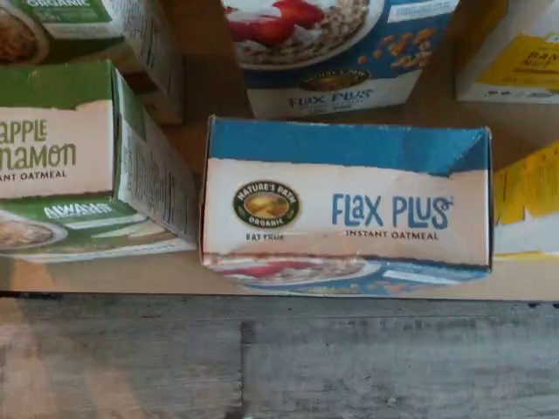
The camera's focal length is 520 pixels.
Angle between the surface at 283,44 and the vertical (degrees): 4
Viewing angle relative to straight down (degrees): 9
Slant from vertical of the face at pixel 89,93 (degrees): 84
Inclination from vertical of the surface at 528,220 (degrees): 0
